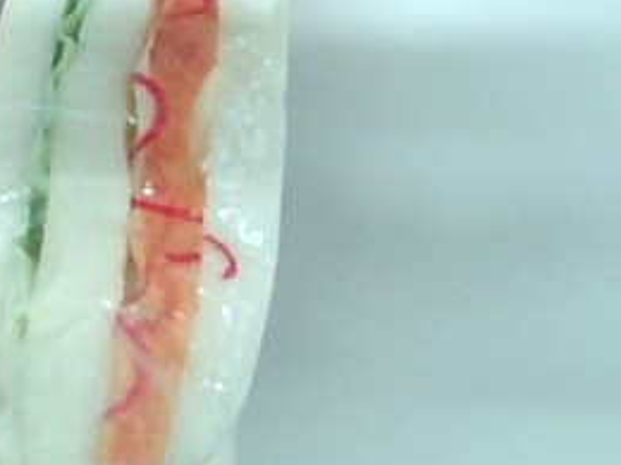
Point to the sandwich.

[130, 270]

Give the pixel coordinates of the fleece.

I can't see the fleece here.

